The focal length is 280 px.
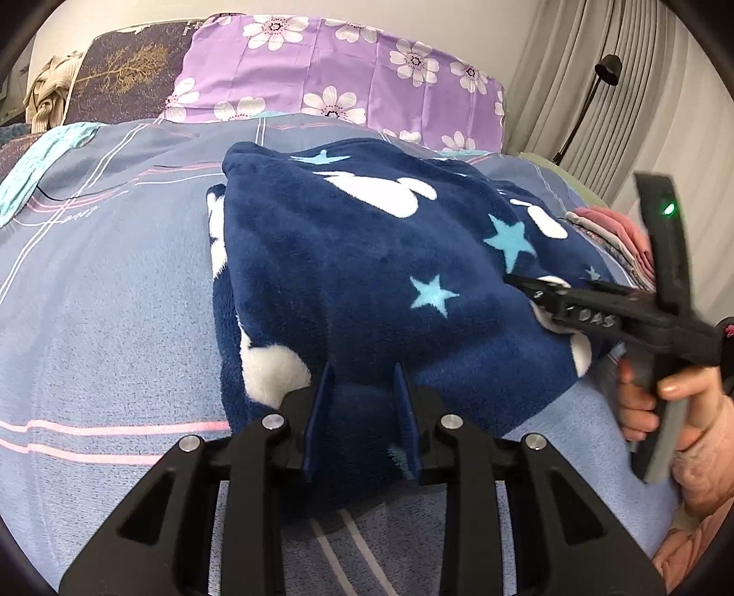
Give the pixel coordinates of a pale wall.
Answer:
(114,14)

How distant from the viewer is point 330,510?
0.086 meters

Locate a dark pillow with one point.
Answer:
(123, 77)

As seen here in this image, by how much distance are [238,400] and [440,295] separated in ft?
0.333

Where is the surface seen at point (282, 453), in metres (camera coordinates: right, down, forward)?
(-0.022, 0.043, 0.066)

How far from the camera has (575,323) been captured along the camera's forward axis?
130 mm

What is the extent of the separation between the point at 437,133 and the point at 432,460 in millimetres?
1215

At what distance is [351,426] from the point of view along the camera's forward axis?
0.099m

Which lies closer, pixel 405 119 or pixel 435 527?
pixel 435 527

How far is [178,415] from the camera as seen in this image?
0.094 m

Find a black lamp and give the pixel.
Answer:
(608,74)

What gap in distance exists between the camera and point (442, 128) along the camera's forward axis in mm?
1001

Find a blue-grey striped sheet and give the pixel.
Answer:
(106, 293)

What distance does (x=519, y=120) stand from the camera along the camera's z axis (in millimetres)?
1213

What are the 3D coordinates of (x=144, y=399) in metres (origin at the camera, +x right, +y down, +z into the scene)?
(-0.100, 0.046, 0.093)

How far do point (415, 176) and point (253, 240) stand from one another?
16.5 cm

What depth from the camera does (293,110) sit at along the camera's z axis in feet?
2.531

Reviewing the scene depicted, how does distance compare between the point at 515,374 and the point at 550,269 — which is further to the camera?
the point at 550,269

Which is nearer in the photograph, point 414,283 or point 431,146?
point 414,283

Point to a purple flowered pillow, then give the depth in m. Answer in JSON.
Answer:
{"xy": [339, 77], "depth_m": 0.789}

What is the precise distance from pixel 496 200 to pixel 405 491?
0.234 metres

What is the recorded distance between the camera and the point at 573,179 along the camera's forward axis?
0.897 m
